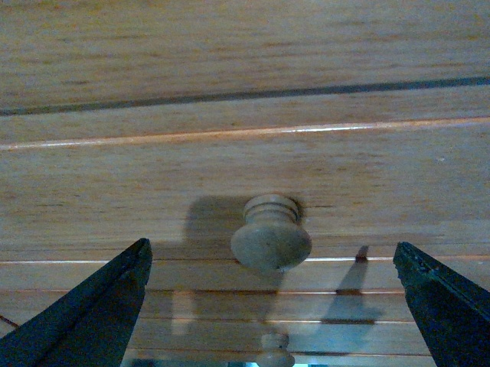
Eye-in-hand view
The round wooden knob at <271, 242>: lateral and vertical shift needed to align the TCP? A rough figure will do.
Move 1 mm to the left and 13 mm up.
